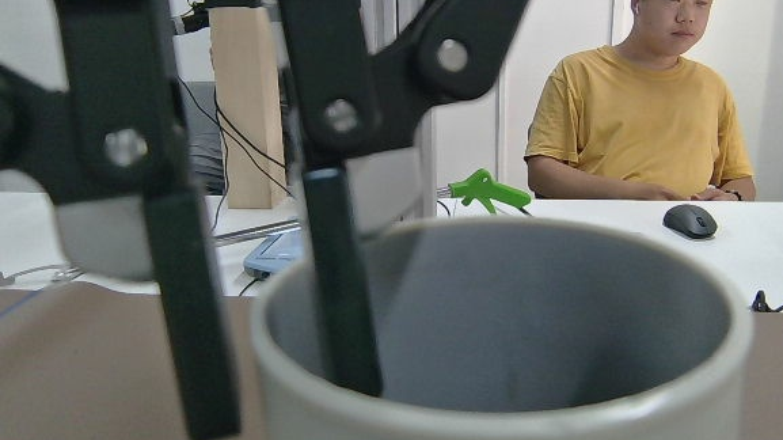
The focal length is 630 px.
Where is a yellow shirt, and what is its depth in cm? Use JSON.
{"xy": [616, 118], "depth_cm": 155.8}
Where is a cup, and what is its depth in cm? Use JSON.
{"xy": [562, 359], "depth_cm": 14.6}
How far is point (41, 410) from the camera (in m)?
0.47
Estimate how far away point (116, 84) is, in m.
0.10
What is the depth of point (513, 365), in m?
0.15
